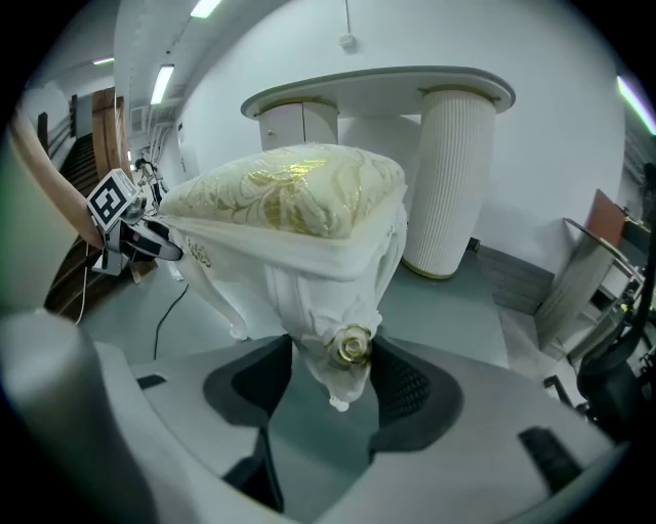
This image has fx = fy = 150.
> What's the distance to point (216,342) from the camera position?
Options: 0.41 metres | 0.79 metres
0.41 metres
> how far away is point (437,236) from the camera in this shot
Options: 2.02 metres | 0.56 metres | 0.30 metres | 1.06 metres
0.56 metres
> How much distance separates the camera from point (454,141)?
Options: 0.61 metres | 0.35 metres | 0.20 metres | 0.12 metres
0.35 metres
> camera to point (457,213) distance pls
Options: 0.47 metres | 0.92 metres
0.47 metres
> Looking at this photo, what's the depth of point (416,237)?
Options: 0.64 metres | 0.31 metres
0.64 metres
> Find out if point (432,339) is farther than 0.9 metres from the camera
Options: No | Yes
No
